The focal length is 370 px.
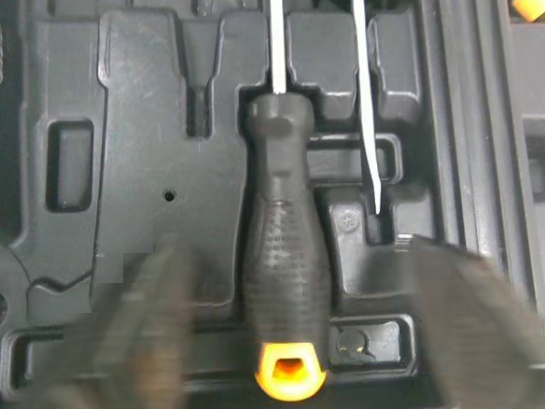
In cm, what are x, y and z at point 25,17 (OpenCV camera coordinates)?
(-8.2, -6.2, 12.2)

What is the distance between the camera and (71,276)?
11.0cm

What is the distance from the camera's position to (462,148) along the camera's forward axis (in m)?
0.107

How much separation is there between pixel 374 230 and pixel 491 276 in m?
0.042

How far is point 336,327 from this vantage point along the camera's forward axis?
11.4 cm

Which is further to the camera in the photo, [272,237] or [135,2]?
[135,2]

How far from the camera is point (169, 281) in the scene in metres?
0.080

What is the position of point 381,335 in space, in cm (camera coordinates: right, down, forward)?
(3.4, 4.1, 11.4)

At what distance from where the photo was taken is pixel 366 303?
0.106 metres

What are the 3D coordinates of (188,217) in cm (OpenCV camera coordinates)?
(-2.4, 0.4, 10.6)

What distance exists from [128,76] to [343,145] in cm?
7.1

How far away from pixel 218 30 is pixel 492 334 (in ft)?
0.355

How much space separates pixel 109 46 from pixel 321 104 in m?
0.067

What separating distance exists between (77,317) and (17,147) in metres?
0.056

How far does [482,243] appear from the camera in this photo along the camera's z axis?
10.2 centimetres

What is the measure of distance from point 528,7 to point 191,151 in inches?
4.78

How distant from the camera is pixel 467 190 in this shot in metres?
0.105

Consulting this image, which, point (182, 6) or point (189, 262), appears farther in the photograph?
point (182, 6)

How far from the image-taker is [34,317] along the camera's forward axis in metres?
0.106

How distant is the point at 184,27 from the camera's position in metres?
0.120
